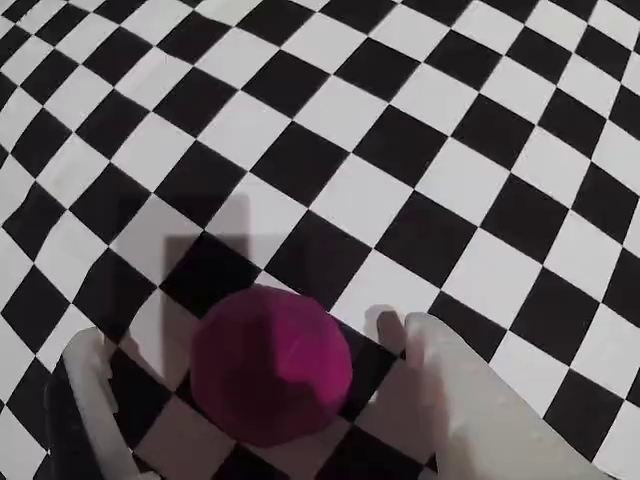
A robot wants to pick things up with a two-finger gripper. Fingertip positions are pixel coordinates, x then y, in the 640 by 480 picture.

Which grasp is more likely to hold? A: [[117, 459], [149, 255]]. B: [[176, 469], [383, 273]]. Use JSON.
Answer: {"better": "B", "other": "misses"}

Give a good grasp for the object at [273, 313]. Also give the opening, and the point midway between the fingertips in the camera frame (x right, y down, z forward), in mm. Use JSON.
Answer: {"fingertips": [[197, 459], [363, 291]], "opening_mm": 56, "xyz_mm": [-18, 32, 119]}

